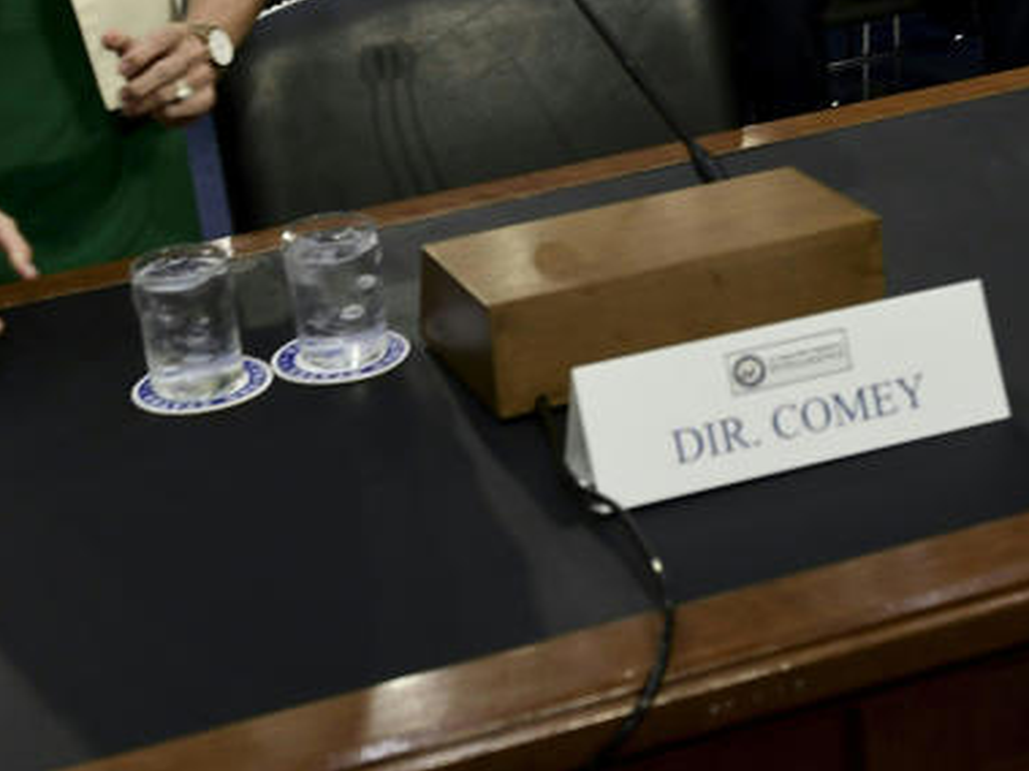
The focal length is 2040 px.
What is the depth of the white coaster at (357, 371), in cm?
144.2
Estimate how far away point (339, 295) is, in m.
1.47
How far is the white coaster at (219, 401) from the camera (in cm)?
142.2
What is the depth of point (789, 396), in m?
1.24
